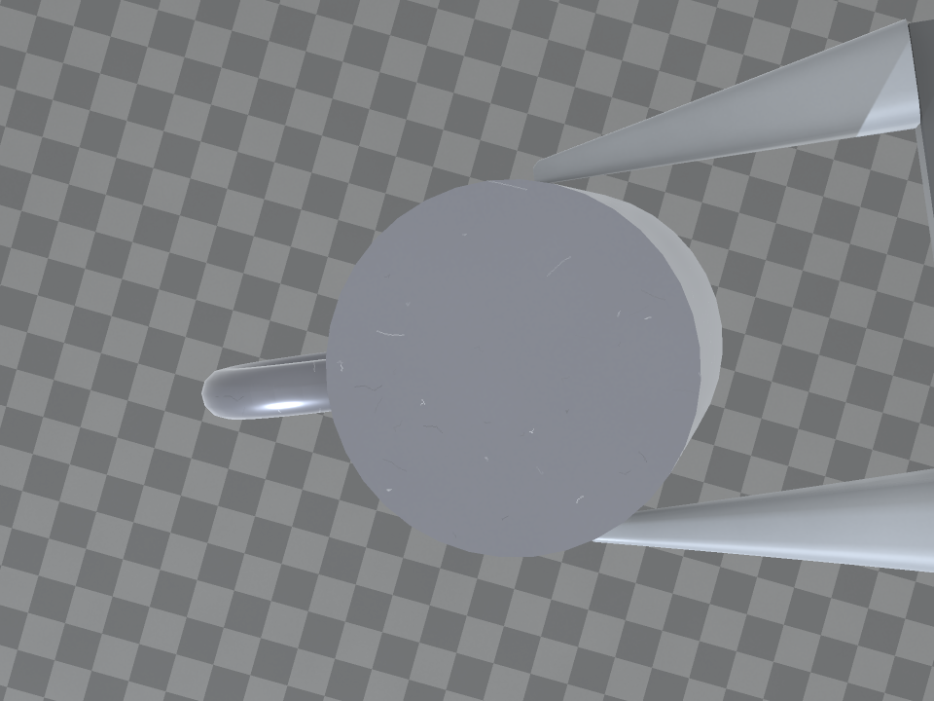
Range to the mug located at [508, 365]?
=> 15.2 inches
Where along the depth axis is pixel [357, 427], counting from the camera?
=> 15.4 inches
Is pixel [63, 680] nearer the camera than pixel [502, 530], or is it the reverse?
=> Pixel [502, 530]
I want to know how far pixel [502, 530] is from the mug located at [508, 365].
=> 1.2 inches
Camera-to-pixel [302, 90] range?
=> 25.2 inches
